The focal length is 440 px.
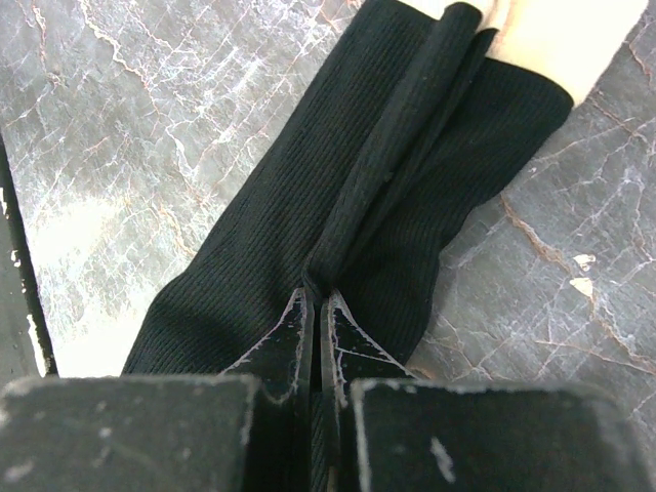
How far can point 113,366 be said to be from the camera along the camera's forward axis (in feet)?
0.613

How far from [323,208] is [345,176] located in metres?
0.013

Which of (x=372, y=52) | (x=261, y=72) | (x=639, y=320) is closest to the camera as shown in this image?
(x=639, y=320)

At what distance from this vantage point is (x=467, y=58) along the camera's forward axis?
0.142 m

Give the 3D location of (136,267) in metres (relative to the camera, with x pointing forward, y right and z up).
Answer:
(0.188, -0.082, -0.009)

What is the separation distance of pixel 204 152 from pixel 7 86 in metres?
0.134

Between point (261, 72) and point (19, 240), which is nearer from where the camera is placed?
point (261, 72)

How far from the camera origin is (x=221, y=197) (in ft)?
0.580

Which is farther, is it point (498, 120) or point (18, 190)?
point (18, 190)

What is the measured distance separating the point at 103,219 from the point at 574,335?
190 millimetres

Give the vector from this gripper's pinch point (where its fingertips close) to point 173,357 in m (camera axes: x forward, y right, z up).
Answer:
(0.009, -0.052, -0.023)

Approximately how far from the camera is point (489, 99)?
14.0 cm

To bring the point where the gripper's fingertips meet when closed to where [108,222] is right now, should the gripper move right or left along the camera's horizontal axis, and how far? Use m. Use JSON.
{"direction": "left", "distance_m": 0.095}

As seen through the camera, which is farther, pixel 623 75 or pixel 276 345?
pixel 623 75

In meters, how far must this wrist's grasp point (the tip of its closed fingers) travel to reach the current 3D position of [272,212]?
0.033

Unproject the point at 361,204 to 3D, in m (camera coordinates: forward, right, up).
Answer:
(0.140, 0.011, 0.013)

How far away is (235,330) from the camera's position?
0.157 metres

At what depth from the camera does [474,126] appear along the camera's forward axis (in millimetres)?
139

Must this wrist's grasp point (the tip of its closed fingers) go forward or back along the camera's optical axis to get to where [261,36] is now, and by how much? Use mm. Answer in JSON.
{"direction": "forward", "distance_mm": 29}

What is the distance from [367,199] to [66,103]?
166mm

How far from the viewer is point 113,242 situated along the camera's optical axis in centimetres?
19.3

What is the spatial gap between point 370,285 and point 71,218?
0.148m

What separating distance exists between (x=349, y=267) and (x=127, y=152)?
11.9 centimetres

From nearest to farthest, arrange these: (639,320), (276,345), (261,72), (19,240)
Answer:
1. (276,345)
2. (639,320)
3. (261,72)
4. (19,240)

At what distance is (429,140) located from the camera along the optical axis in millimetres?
141

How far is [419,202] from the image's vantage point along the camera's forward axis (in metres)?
0.143

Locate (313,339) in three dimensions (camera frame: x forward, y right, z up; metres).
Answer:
(0.101, -0.003, -0.021)
